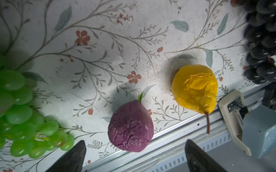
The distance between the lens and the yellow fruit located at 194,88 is 11.9 cm.
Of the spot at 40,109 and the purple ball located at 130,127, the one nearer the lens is the purple ball located at 130,127.
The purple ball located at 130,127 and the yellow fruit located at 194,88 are 8.1 cm apart.
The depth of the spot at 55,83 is 12.4 cm.
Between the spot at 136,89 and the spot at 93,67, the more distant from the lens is the spot at 136,89.
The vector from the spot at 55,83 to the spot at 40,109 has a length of 4.2 cm.
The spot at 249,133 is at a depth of 17.7 cm.
